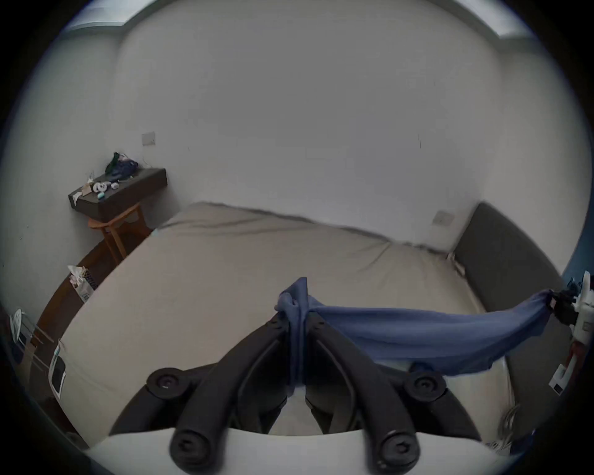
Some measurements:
<question>Which has more distance from the camera: the surface at x=215, y=345 or the surface at x=392, y=295?</question>
<answer>the surface at x=392, y=295</answer>
<question>Work out how far the surface at x=305, y=214 is from the camera's viewpoint. Measure in inches. Round it.</question>
<answer>around 43in</answer>
<question>For this image, determine the depth of the surface at x=215, y=278. Measure in inches. Round it.</question>
<answer>around 24in</answer>
<question>Quick one: the surface at x=328, y=187 nearer the lens than the surface at x=239, y=353?</question>
<answer>no</answer>
<question>What distance separates the surface at x=255, y=211 from the camera? Measure in inches. Round it.</question>
<answer>around 42in</answer>
<question>What's the as-the-crow-flies distance from the surface at x=255, y=211 to the surface at x=215, y=345? Measure in inches. Round it.</question>
<answer>around 32in</answer>
<question>How distant is the surface at x=328, y=187 from the surface at x=305, y=214? Measure in inches. Round it.</question>
<answer>around 9in</answer>
